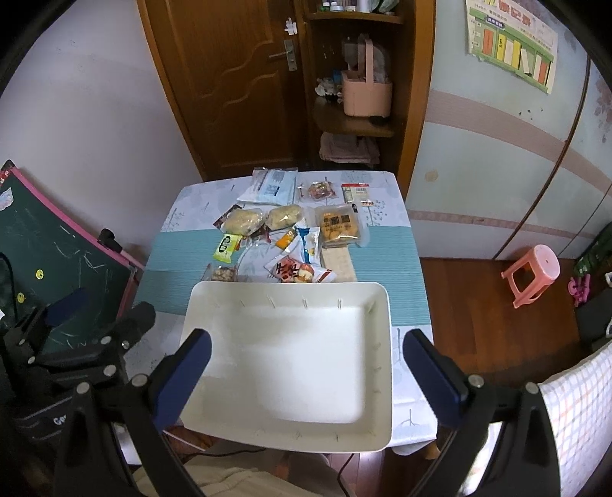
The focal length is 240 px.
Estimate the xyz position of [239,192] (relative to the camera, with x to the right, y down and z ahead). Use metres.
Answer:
(-0.188, -0.198, 0.616)

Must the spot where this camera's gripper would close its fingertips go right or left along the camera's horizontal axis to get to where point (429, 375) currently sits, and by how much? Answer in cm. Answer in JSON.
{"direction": "right", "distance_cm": 5.1}

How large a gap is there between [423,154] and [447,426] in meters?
0.830

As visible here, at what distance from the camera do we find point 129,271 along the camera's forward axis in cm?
64.6

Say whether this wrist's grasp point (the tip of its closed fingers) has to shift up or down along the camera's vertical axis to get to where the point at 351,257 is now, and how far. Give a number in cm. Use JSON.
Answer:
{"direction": "up", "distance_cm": 4.8}

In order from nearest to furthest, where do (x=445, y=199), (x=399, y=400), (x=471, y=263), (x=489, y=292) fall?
(x=399, y=400), (x=445, y=199), (x=489, y=292), (x=471, y=263)

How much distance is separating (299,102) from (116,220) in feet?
3.804

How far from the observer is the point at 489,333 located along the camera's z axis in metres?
0.933

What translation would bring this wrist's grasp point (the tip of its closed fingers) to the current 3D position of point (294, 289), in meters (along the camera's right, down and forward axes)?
(-0.021, 0.005, 0.235)

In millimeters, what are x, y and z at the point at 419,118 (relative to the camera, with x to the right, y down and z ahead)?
(341, -435, 546)

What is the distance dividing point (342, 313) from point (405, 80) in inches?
26.59

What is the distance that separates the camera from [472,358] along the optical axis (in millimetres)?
887

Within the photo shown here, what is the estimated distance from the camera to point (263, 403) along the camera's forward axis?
33.3 cm

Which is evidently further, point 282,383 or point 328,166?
point 328,166

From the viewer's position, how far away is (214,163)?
4.895 feet

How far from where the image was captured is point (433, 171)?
72.5cm

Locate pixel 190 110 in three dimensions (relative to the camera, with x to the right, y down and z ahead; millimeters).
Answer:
(-733, -965, 1110)

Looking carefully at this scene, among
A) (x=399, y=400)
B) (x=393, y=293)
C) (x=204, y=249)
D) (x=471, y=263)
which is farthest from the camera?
(x=471, y=263)

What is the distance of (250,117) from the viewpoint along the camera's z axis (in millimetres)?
1190

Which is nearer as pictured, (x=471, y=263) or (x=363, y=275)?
(x=363, y=275)

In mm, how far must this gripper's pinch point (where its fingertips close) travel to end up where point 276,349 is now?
283

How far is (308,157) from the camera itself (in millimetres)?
1436

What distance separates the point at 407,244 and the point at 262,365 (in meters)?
0.379

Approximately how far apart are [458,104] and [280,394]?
88.0 centimetres

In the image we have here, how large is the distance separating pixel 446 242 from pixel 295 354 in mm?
1049

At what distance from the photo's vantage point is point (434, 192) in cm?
81.0

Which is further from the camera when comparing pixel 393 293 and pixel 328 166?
pixel 328 166
